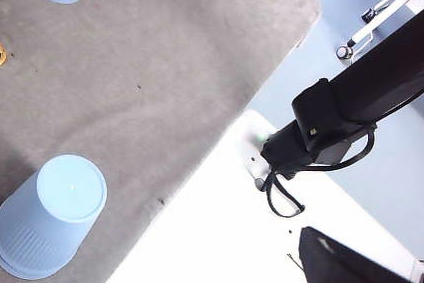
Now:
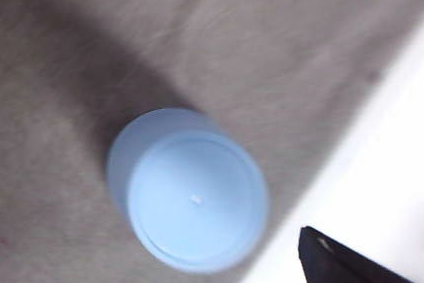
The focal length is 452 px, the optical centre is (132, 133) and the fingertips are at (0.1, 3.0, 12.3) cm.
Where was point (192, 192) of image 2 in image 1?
[72, 185]
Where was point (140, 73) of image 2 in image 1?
[25, 169]
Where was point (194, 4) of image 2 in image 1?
[65, 138]
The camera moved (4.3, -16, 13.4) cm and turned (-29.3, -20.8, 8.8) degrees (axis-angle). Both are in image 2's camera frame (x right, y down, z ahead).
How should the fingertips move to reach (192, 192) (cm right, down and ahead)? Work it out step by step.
Same point in image 1: (72, 185)
Lens distortion: small
Without the rotation = (72, 185) rotated by (29.3, 20.8, -8.8) degrees = (233, -64)
Shift in y = -64 − 192 = -256 px
Pixels from centre = -64 − 133 = -197 px
Depth = (focal length × move down − pixels from centre × move ahead) ÷ shift = (452 × (-16) − (-197) × 13.4) ÷ (-256) = (-7232 − (-2639.8)) ÷ (-256) = -4592.2 ÷ (-256) = 17.9 cm
Right of the camera = (x − centre x) × depth ÷ focal length = (192 − 132) × 17.9 ÷ 452 = 2.4 cm
Down from the camera = (y − centre y) × depth ÷ focal length = (192 − 133) × 17.9 ÷ 452 = 2.3 cm
From the fingertips = (right, down, depth) − fingertips = (2.4, 2.3, 17.9) − (0.1, 3.0, 12.3) = (2.3, -0.7, 5.6) cm
Between the fingers? no
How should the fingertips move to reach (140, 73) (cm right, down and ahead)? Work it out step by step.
Same point in image 1: (25, 169)
Lens distortion: small
Without the rotation = (25, 169) rotated by (29.3, 20.8, -8.8) degrees = (180, -71)
Shift in y = -71 − 73 = -144 px
Pixels from centre = -71 − 133 = -204 px
Depth = (focal length × move down − pixels from centre × move ahead) ÷ shift = (452 × (-16) − (-204) × 13.4) ÷ (-144) = (-7232 − (-2733.6)) ÷ (-144) = -4498.4 ÷ (-144) = 31.2 cm
Right of the camera = (x − centre x) × depth ÷ focal length = (140 − 132) × 31.2 ÷ 452 = 0.6 cm
Down from the camera = (y − centre y) × depth ÷ focal length = (73 − 133) × 31.2 ÷ 452 = -4.1 cm
From the fingertips = (right, down, depth) − fingertips = (0.6, -4.1, 31.2) − (0.1, 3.0, 12.3) = (0.5, -7.1, 18.9) cm
Between the fingers? no
